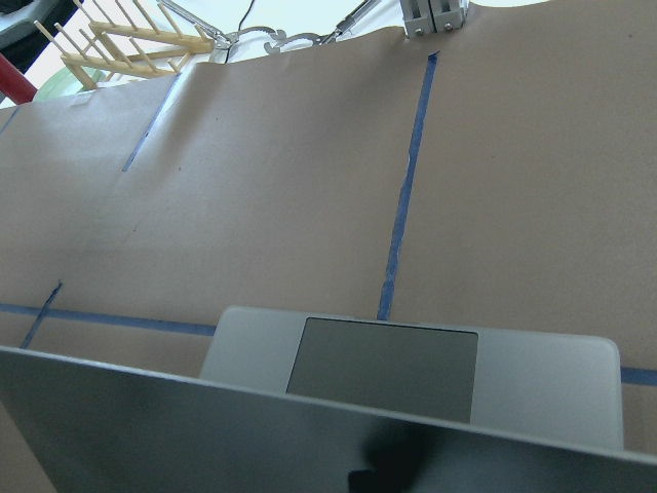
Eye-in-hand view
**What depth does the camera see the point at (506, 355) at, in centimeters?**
Around 31.8 centimeters.

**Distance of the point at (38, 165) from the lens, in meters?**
Around 0.744 meters.

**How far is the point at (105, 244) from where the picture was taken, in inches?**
Around 22.2 inches.

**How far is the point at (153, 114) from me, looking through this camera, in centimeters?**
Around 69.7 centimeters.

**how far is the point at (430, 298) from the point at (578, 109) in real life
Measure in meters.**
Around 0.219 meters.

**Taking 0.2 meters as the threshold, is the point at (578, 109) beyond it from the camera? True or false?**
True.

